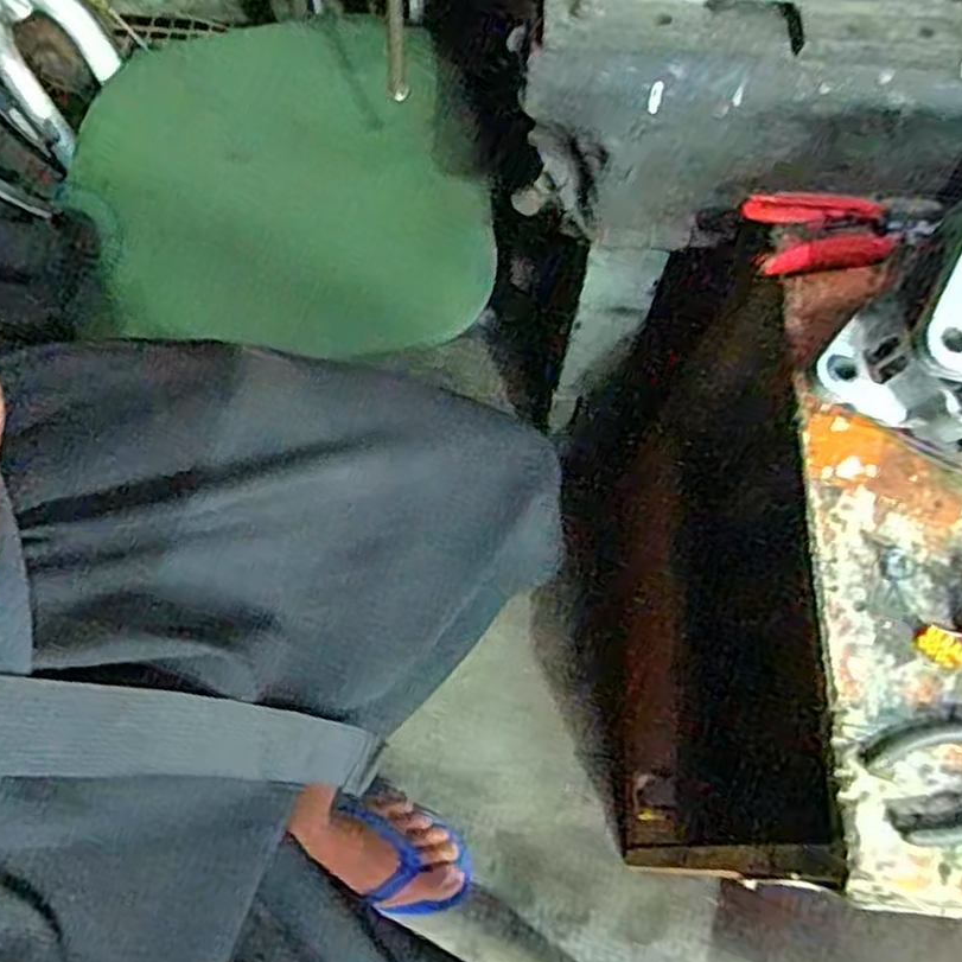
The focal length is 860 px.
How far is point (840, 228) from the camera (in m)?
0.541
